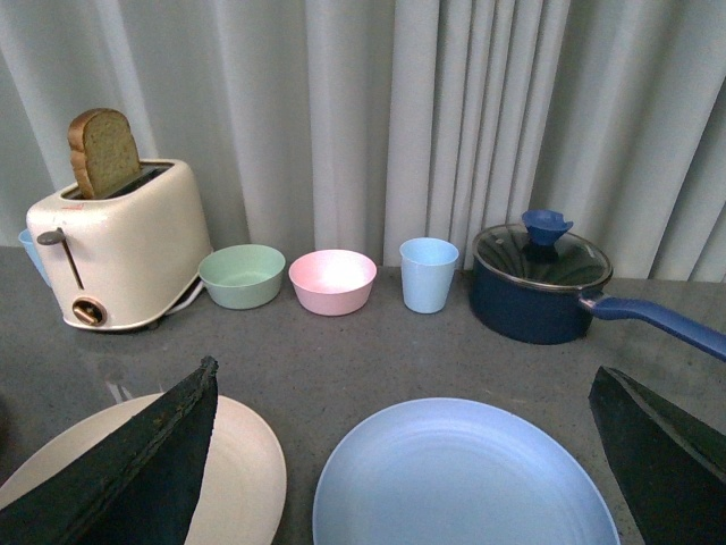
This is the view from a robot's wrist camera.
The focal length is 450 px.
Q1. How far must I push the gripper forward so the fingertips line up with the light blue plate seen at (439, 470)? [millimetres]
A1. 178 mm

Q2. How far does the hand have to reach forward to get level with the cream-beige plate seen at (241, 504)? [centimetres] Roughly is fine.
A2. 14 cm

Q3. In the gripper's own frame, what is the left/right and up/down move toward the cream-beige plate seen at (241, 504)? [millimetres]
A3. 105 mm to the left and 263 mm down

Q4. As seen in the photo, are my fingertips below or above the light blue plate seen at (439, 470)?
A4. above

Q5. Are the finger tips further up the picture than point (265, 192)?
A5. no

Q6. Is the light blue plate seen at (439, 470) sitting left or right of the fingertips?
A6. right

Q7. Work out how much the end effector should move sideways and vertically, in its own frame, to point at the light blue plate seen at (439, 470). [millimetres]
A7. 57 mm to the right and 269 mm down

